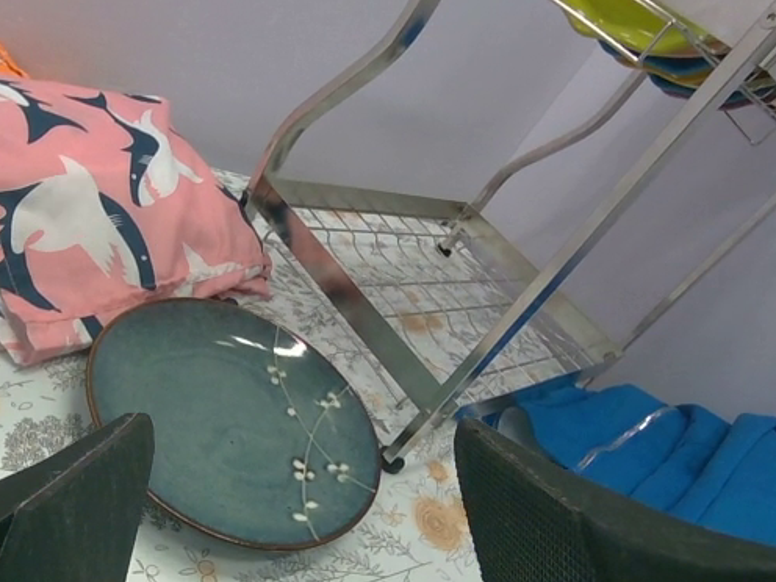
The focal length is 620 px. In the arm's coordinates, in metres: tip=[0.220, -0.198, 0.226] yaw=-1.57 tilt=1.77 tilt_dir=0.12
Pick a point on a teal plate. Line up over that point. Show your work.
Teal plate: at (266, 451)
Going straight down, the gripper lands: below the image
Error right in the image ≈ 0.075 m
Error up in the image ≈ 0.188 m
Image right, in the arm's axes = (cos(yaw), sin(yaw)) = (cos(-1.57), sin(-1.57)) = (0.001, -1.000)
Image up, in the arm's axes = (-sin(yaw), cos(yaw)) = (1.000, 0.001)
Move = error right * image right + error up * image up = 0.075 * (0.001, -1.000) + 0.188 * (1.000, 0.001) = (0.188, -0.075) m
Target = tip + move = (0.220, -0.198) + (0.188, -0.075) = (0.408, -0.273) m
Distance to move = sqrt(0.188^2 + (-0.075)^2) = 0.202 m
Lined up to begin with (within 0.02 m)? 0.202 >= 0.02, so no
